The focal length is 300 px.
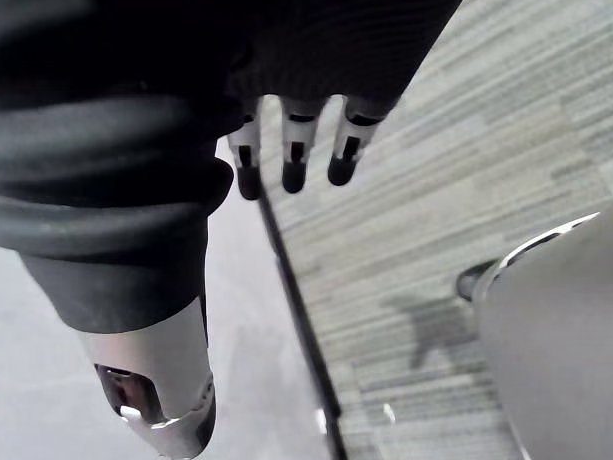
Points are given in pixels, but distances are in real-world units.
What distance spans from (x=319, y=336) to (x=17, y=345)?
0.491 m

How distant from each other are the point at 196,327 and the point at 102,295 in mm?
25

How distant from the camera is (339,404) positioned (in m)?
0.599

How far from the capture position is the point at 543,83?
0.508 metres

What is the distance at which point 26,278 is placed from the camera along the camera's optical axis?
276 millimetres

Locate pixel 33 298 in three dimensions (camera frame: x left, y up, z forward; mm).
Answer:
(255, -64, 275)

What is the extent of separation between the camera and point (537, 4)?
1.715ft

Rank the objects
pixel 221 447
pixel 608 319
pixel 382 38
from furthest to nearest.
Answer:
pixel 221 447, pixel 608 319, pixel 382 38

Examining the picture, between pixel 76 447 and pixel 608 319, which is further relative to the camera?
pixel 76 447

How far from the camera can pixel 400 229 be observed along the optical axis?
0.585 m

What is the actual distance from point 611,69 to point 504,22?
0.187 m

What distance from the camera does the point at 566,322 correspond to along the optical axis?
0.149 m

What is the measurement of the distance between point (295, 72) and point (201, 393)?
0.289 feet

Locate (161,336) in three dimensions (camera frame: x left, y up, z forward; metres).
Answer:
(0.031, -0.023, 0.063)

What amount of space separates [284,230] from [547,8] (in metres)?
0.624

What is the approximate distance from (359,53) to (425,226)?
1.773 ft

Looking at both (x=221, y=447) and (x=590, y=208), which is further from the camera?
(x=590, y=208)

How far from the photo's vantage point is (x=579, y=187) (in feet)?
1.543

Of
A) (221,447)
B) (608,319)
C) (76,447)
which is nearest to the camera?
(608,319)

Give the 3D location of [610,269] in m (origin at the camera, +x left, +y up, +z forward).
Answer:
(-0.137, -0.018, 0.136)

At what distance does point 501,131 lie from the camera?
52.8 cm

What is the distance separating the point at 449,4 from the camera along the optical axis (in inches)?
2.49

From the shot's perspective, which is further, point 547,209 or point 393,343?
point 393,343
